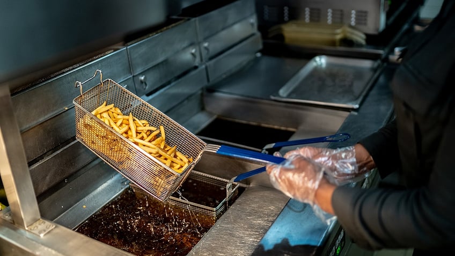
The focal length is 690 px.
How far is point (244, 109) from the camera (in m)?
2.458
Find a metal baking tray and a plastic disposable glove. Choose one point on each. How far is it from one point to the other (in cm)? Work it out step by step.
Metal baking tray: at (330, 82), depth: about 256.1 cm
Plastic disposable glove: at (335, 162), depth: about 177.8 cm
Difference in the image plane: about 27.9 cm
Depth difference = 256.1 - 177.8 = 78.3 cm
Total distance = sqrt(difference in the image plane^2 + depth difference^2) = sqrt(27.9^2 + 78.3^2) = 83.1 cm
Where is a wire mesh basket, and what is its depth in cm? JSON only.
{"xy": [125, 147], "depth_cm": 174.7}
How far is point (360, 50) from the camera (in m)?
2.736
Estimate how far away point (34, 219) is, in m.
1.781
